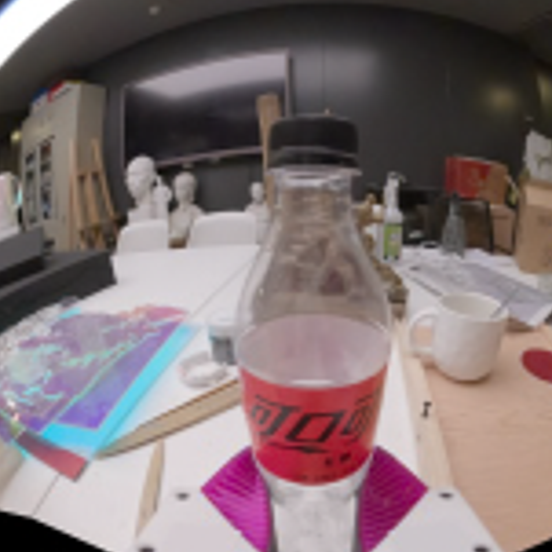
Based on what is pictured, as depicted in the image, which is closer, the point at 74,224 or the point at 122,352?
the point at 122,352

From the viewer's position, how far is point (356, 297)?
7.6cm

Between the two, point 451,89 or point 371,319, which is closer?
point 371,319

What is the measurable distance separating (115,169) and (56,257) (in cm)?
209.8

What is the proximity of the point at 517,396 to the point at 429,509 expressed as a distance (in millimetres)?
312

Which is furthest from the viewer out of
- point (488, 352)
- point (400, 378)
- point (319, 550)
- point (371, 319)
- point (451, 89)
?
point (451, 89)

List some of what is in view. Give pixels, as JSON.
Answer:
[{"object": "clear red-labelled plastic bottle", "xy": [312, 352]}]

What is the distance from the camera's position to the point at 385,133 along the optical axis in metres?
2.174

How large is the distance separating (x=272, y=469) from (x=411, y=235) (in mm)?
2057

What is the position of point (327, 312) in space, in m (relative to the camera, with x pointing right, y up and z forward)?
(0.012, -0.008, 0.074)

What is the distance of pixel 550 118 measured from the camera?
69.89 inches

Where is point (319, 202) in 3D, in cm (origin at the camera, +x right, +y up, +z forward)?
(1.1, 1.8, 7.8)

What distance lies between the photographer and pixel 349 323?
0.245 ft

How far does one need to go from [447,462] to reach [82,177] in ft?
9.592

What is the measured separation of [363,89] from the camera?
2097 millimetres

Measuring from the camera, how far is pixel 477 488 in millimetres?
175

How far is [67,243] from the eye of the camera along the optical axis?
2.245 m

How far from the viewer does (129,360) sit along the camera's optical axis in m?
0.362
